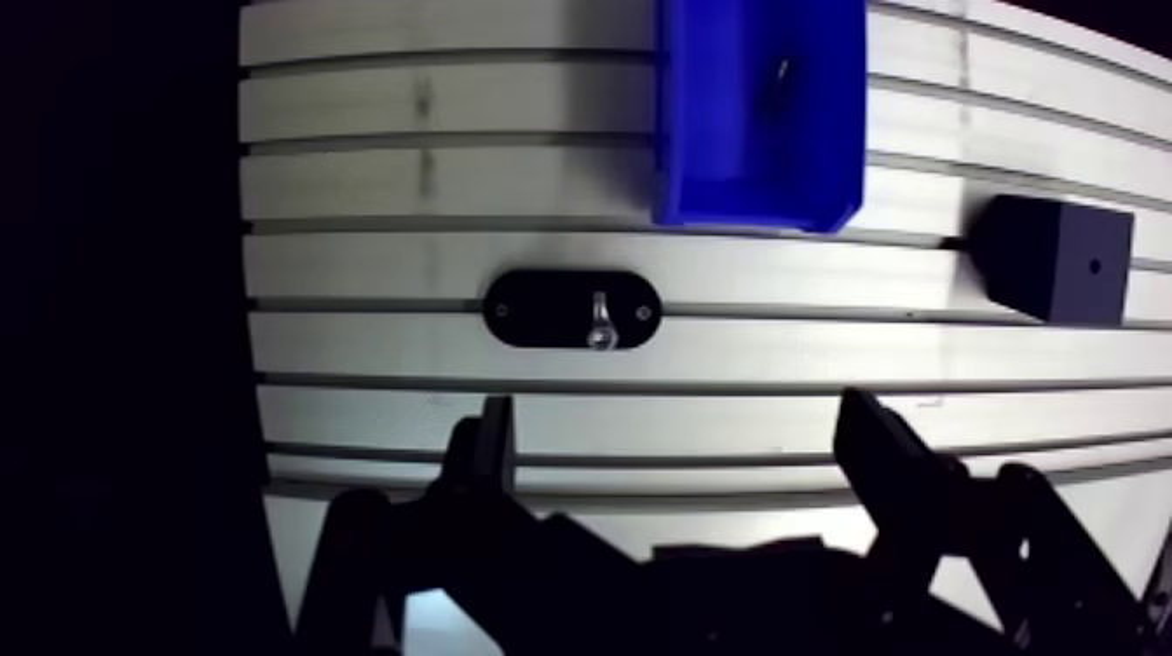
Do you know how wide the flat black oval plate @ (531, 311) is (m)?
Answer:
Around 0.045 m, I'd say.
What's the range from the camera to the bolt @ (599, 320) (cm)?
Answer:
It's 37.2 cm away.
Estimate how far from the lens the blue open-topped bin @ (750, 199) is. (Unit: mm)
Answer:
The camera is 362 mm from the blue open-topped bin @ (750, 199).
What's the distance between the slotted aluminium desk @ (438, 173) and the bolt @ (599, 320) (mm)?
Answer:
Roughly 127 mm in a straight line.
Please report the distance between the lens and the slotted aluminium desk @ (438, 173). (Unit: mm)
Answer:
Roughly 381 mm.
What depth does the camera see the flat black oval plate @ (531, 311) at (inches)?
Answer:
15.2 in or so.
